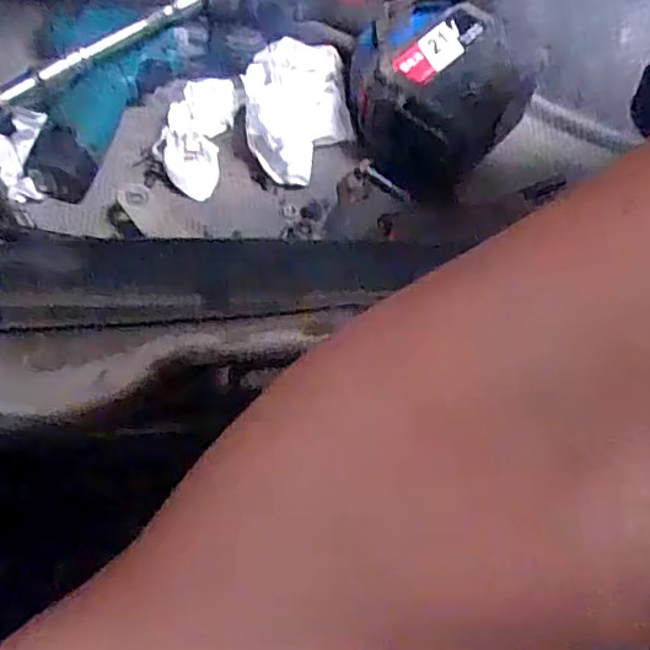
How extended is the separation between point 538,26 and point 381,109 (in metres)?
0.13

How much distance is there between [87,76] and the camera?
0.49 metres

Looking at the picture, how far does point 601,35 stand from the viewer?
501 mm

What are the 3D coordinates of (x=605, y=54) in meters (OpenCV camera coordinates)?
(0.207, -0.200, 0.504)

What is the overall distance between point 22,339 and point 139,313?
0.04 meters

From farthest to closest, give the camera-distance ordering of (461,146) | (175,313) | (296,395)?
1. (461,146)
2. (175,313)
3. (296,395)

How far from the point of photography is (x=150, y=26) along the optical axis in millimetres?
500

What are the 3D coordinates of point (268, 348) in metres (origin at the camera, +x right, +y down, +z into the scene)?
(-0.019, 0.008, 0.226)

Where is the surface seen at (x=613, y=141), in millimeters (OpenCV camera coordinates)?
(224, -142, 530)

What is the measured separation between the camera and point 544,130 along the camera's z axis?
1.703 ft

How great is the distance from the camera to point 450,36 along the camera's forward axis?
0.47m

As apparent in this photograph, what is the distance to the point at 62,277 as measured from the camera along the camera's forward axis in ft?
0.75

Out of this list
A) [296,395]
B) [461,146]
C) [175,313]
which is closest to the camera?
[296,395]

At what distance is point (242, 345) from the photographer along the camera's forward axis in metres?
0.22

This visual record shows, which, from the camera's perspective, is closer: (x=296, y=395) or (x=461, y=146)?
(x=296, y=395)

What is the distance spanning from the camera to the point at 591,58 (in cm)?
50.3

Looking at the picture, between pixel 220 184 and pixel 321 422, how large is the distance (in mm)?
381

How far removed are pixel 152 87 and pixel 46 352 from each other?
39.2 cm

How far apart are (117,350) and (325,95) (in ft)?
1.17

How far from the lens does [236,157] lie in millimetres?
526

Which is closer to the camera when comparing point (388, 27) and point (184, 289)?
point (184, 289)

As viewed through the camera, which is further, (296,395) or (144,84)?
(144,84)

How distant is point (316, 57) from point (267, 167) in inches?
3.55
